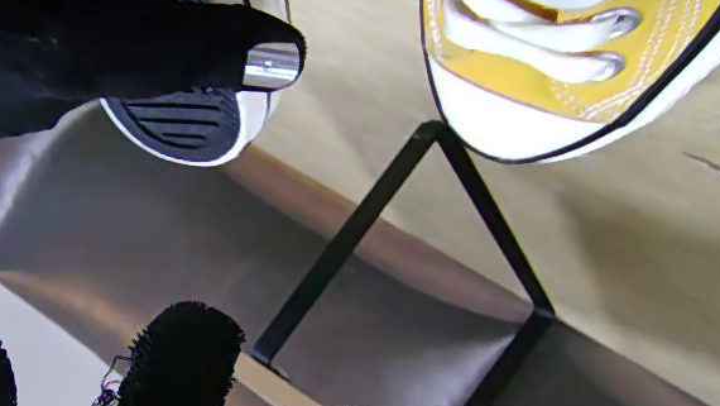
Input: what is distance of point (47, 24) to the camera
Output: 16.6 centimeters
Input: what is distance of point (715, 382) to the camera
Output: 43.7 centimeters
Input: what is distance of point (337, 29) to the camera
Output: 36.0 centimeters
